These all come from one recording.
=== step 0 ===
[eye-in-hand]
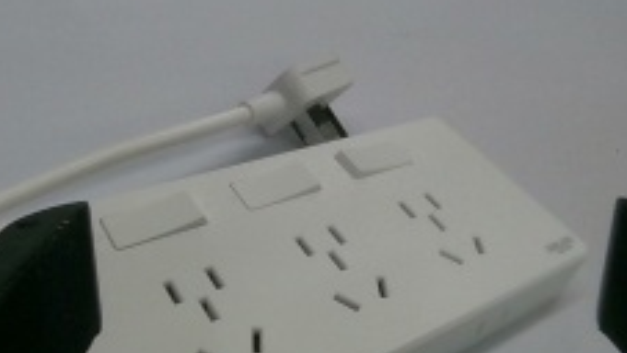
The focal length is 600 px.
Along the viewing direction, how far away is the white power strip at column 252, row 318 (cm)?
That's 16.3 centimeters.
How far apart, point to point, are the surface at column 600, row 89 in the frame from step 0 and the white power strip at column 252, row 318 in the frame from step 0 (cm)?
Approximately 30.1 centimeters.
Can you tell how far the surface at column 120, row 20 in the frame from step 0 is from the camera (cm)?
It's 31.4 centimeters away.
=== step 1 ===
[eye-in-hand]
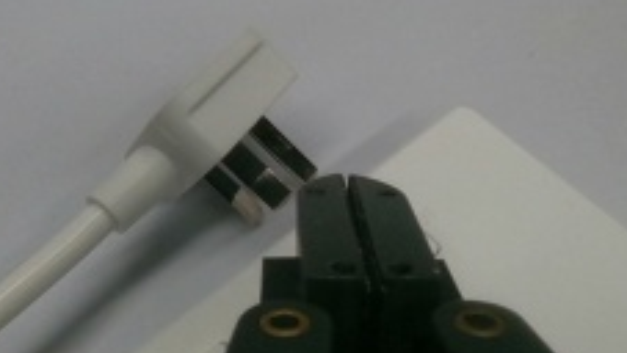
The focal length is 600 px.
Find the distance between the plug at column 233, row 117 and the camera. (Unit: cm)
That's 12.6 centimeters.
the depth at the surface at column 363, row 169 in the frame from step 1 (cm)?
Close to 16.0 centimeters.
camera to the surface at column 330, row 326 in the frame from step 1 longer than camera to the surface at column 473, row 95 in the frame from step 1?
No
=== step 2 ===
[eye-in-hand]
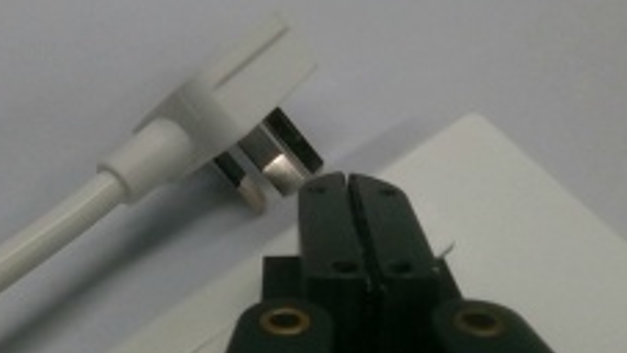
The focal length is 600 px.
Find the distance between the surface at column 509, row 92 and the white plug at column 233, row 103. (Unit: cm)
Straight line: 10.3 centimeters.
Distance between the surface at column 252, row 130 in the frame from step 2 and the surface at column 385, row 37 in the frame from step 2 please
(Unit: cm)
That's roughly 7.8 centimeters.
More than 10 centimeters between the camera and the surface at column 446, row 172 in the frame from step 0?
Yes
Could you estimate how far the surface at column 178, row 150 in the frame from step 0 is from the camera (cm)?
I'd say 24.7 centimeters.
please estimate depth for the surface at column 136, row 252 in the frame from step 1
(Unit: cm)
Depth: 14.2 centimeters.
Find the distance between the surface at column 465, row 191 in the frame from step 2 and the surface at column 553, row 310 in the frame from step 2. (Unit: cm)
Close to 3.0 centimeters.
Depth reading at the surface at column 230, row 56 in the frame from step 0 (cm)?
About 31.1 centimeters from the camera.
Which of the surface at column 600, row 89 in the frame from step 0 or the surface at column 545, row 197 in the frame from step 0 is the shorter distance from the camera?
The surface at column 545, row 197 in the frame from step 0 is the nearer one.
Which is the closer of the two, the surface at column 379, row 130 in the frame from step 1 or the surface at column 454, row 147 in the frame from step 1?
It's the surface at column 454, row 147 in the frame from step 1.
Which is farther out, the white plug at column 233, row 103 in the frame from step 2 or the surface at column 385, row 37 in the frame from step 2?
The surface at column 385, row 37 in the frame from step 2.
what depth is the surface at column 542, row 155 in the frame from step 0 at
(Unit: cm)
Its depth is about 30.5 centimeters.
